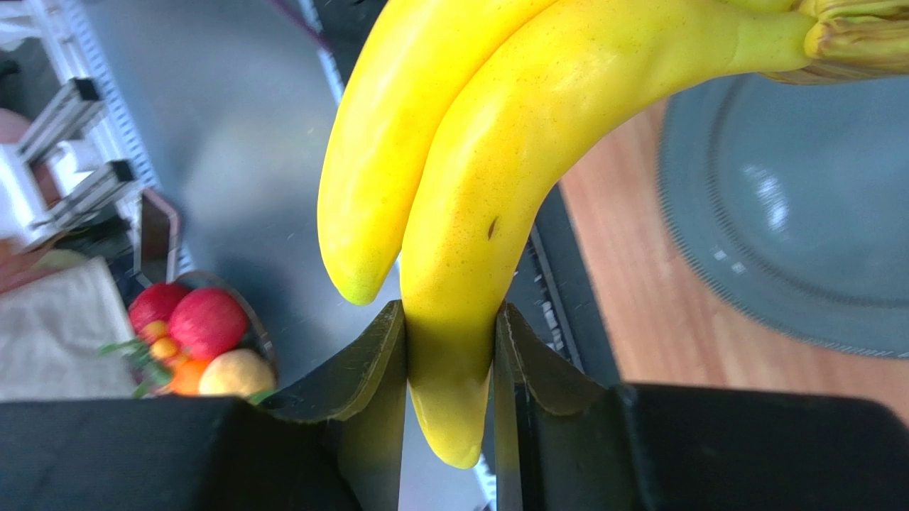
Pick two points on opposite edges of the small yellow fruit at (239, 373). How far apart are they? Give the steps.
True size ~ 7.7 cm
Edges: (203, 373), (272, 373)
Apparent size = 272 - 203 = 69 px
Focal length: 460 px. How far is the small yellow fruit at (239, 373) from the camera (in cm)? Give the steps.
Distance = focal length * true size / apparent size = 460 * 7.7 / 69 = 51.3 cm
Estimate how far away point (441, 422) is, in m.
0.142
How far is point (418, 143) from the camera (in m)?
0.116
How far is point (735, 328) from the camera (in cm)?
30.1
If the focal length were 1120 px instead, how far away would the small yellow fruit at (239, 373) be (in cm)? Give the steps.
Distance = focal length * true size / apparent size = 1120 * 7.7 / 69 = 125.0 cm
